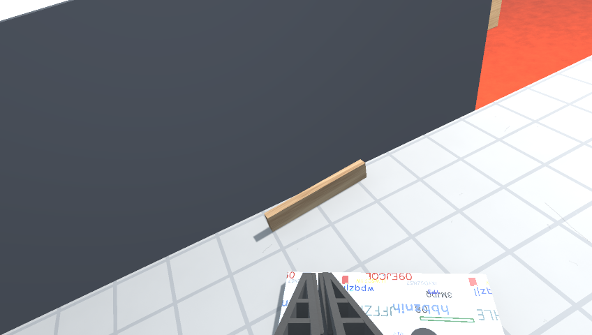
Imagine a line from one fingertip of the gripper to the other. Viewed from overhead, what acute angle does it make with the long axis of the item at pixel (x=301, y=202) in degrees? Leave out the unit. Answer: 29
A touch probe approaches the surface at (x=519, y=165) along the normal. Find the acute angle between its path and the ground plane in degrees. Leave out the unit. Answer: 90
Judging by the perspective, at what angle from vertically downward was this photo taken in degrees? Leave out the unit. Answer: 51
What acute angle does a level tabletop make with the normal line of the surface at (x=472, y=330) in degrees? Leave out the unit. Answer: 90
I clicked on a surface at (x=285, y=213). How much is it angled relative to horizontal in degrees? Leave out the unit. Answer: 89
